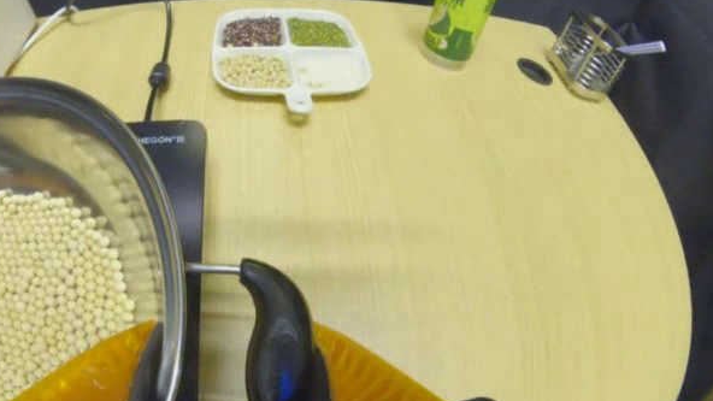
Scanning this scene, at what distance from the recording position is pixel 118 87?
29.8 centimetres

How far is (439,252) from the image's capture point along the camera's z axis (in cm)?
29.7

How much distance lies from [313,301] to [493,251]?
15.9 cm

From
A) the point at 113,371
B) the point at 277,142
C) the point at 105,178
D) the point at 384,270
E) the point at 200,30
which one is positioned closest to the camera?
the point at 113,371

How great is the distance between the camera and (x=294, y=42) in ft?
1.21

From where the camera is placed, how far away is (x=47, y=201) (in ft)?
0.56

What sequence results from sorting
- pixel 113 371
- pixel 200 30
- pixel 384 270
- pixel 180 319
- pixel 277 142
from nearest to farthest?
pixel 113 371 < pixel 180 319 < pixel 384 270 < pixel 277 142 < pixel 200 30

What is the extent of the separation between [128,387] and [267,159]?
0.792 ft

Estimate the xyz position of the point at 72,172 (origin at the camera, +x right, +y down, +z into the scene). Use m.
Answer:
(-0.152, -0.016, 0.166)

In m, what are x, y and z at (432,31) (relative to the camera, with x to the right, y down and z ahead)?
(0.103, -0.211, 0.402)

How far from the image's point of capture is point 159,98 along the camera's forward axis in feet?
1.01

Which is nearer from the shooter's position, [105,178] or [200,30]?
[105,178]

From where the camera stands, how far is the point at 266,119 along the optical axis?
0.33 meters

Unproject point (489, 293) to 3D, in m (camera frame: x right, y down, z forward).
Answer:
(0.112, 0.082, 0.290)

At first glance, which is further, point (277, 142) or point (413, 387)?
point (277, 142)

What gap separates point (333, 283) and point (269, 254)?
0.05 meters

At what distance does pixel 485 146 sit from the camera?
0.38 meters

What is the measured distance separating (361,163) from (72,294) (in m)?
0.24

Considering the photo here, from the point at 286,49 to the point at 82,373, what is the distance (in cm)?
36.2

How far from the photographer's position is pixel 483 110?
0.41 meters

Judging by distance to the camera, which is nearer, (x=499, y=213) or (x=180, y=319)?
(x=180, y=319)

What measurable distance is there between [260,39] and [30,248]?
0.32 meters

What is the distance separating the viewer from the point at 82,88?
28.7 centimetres
